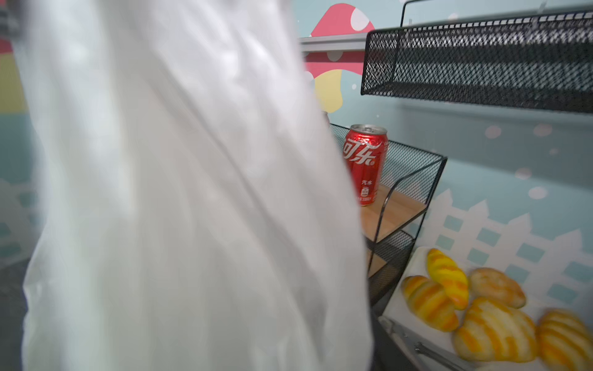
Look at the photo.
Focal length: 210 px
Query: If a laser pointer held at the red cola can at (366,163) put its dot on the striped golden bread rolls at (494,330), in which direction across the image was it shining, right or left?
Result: right
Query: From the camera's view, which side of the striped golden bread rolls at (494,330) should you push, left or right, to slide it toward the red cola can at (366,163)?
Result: right
